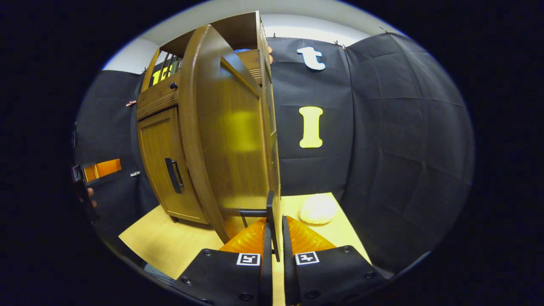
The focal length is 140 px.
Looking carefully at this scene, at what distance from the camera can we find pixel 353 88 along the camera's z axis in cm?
82.2

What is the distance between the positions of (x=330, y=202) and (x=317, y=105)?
72.2 cm

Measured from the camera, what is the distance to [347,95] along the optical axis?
85.5 centimetres

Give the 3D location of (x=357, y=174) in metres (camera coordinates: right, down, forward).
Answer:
(0.670, 0.168, 0.932)

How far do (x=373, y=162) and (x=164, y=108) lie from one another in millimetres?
1168

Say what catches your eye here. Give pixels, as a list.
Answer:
- thin dark bar handle [270,212]

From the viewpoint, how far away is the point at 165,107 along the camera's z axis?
325 millimetres

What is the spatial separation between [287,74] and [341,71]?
0.469 m

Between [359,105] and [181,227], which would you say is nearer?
[181,227]

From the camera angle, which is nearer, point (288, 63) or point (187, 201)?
point (187, 201)

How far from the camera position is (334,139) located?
3.106 ft

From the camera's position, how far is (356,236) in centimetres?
40.3

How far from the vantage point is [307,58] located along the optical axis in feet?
2.479

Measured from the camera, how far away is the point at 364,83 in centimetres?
69.4

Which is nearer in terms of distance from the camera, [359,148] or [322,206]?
[322,206]

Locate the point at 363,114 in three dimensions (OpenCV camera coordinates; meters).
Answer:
(0.657, -0.348, 0.790)

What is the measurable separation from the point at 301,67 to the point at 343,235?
117.8 centimetres

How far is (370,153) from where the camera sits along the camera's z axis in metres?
0.777
